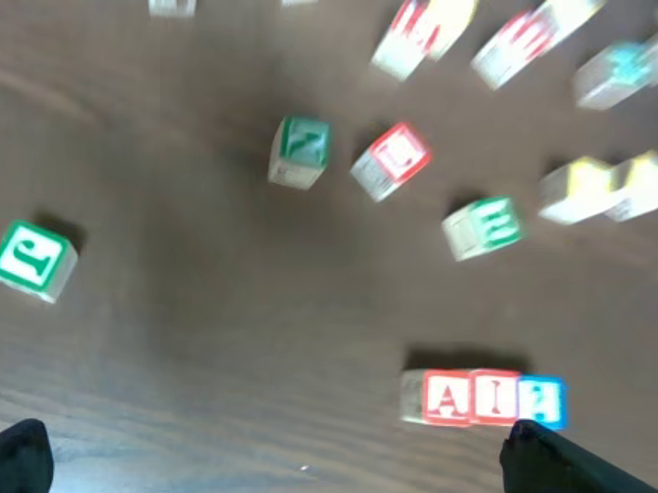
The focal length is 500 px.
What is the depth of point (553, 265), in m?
0.35
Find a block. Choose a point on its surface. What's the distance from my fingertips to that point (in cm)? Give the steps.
Where the fingertips would meet: pixel (268, 449), depth ≈ 9.5 cm
Block: pixel (396, 157), depth ≈ 30.1 cm
Ahead = object depth - fingertip depth = 30.1 - 9.5 = 20.6 cm
Right of the fingertips ≈ 7.6 cm
Down from the fingertips ≈ -10.5 cm
Straight-line distance = √(ahead² + right² + down²) = √(20.6² + 7.6² + (-10.5)²) = 24.3 cm
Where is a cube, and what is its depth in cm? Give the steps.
Pixel: (34, 259)
Edge pixels: (19, 289), (48, 232)
Span in the image = √((48 - 19)² + (289 - 232)²) = 64 px
Actual span ≈ 3.1 cm
Distance from the camera = focal length × actual span / span in the image = 500 × 3.1 / 64 = 24.2 cm
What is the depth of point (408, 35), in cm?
32.3
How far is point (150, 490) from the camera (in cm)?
26.3
